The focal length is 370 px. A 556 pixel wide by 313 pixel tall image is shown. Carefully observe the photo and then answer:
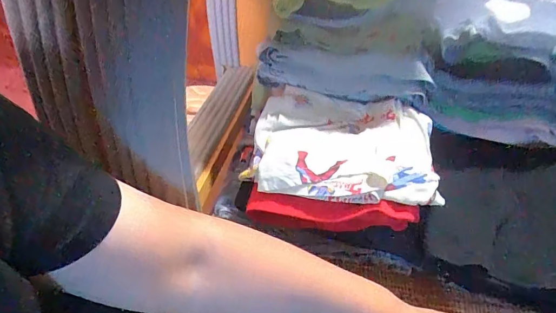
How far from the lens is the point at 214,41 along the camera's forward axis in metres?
0.694

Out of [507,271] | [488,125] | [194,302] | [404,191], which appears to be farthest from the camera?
[488,125]

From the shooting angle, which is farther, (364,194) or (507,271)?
(507,271)

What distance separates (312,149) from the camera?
0.439 metres

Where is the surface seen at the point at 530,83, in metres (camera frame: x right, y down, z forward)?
(0.346, -0.101, 0.509)

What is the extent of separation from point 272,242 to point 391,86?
283mm

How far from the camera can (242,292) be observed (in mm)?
331

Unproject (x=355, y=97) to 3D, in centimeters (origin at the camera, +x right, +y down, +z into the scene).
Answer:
(10.9, -8.3, 51.9)

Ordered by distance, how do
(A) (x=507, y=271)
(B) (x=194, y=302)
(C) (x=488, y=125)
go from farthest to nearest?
(C) (x=488, y=125), (A) (x=507, y=271), (B) (x=194, y=302)

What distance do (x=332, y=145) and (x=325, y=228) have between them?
0.099m

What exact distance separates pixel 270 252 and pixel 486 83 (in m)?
0.397

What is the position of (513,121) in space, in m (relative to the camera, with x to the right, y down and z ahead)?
(0.342, -0.051, 0.540)

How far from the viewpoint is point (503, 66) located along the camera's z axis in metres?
0.505

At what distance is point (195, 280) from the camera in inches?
12.22

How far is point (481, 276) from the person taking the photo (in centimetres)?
44.8

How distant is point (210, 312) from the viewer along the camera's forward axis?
32.8 cm

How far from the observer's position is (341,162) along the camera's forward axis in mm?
428

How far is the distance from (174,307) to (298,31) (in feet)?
1.223

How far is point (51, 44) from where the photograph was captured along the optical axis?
269mm

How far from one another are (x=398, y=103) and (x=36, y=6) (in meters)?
0.419

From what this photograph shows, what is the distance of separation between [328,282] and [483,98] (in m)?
0.366

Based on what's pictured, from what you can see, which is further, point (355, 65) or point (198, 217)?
point (355, 65)
